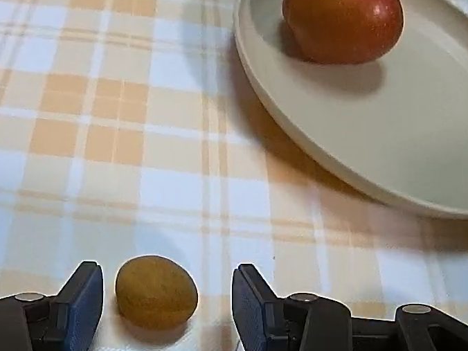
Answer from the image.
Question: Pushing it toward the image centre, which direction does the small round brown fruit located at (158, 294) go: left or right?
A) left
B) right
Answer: B

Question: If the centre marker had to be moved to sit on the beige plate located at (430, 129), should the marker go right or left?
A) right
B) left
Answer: A

